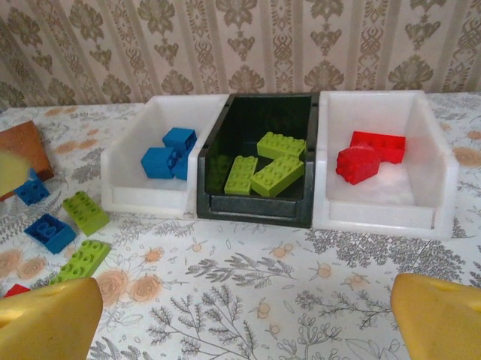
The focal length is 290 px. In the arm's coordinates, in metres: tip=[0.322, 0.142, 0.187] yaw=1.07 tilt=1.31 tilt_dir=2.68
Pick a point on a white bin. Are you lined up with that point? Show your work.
White bin: pixel (413, 194)
Going straight down, the gripper lands: below the image
Error right in the image ≈ 0.168 m
Error up in the image ≈ 0.188 m
Image right, in the arm's axes = (cos(yaw), sin(yaw)) = (cos(1.07), sin(1.07)) = (0.480, 0.877)
Image up, in the arm's axes = (-sin(yaw), cos(yaw)) = (-0.877, 0.480)
Move = error right × image right + error up × image up = 0.168 × (0.480, 0.877) + 0.188 × (-0.877, 0.480) = (-0.084, 0.238) m
Target = tip + move = (0.322, 0.142) + (-0.084, 0.238) = (0.238, 0.380) m
Length of the move = √((-0.084)² + 0.238²) = 0.252 m
Lined up (within 0.02 m)? 0.252 ≥ 0.02, so no
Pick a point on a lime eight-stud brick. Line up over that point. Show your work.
Lime eight-stud brick: pixel (89, 217)
Going straight down, the gripper lands: below the image
Error right in the image ≈ -0.210 m
Error up in the image ≈ 0.192 m
Image right, in the arm's axes = (cos(yaw), sin(yaw)) = (cos(1.07), sin(1.07)) = (0.480, 0.877)
Image up, in the arm's axes = (-sin(yaw), cos(yaw)) = (-0.877, 0.480)
Move = error right × image right + error up × image up = -0.210 × (0.480, 0.877) + 0.192 × (-0.877, 0.480) = (-0.269, -0.092) m
Target = tip + move = (0.322, 0.142) + (-0.269, -0.092) = (0.053, 0.050) m
Length of the move = √((-0.269)² + (-0.092)²) = 0.284 m
Already lined up (within 0.02 m)? 0.284 ≥ 0.02, so no
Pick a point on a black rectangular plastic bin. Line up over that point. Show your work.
Black rectangular plastic bin: pixel (249, 115)
Going straight down, the gripper lands: below the image
Error right in the image ≈ -0.005 m
Error up in the image ≈ 0.324 m
Image right, in the arm's axes = (cos(yaw), sin(yaw)) = (cos(1.07), sin(1.07)) = (0.480, 0.877)
Image up, in the arm's axes = (-sin(yaw), cos(yaw)) = (-0.877, 0.480)
Move = error right × image right + error up × image up = -0.005 × (0.480, 0.877) + 0.324 × (-0.877, 0.480) = (-0.287, 0.151) m
Target = tip + move = (0.322, 0.142) + (-0.287, 0.151) = (0.035, 0.293) m
Length of the move = √((-0.287)² + 0.151²) = 0.324 m
Already lined up (within 0.02 m)? 0.324 ≥ 0.02, so no
